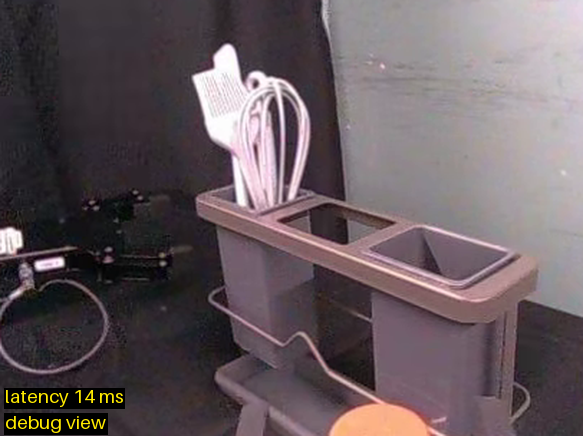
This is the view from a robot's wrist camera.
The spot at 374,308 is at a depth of 11.6 inches.
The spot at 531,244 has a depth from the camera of 33.2 inches.
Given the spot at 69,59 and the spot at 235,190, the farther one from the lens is the spot at 69,59.
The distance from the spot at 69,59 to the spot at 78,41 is 1.2 inches.
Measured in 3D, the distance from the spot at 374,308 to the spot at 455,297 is 2.4 inches.
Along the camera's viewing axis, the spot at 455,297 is 9.6 inches out.
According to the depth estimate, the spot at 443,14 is 32.8 inches from the camera.
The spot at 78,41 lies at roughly 33.3 inches from the camera.
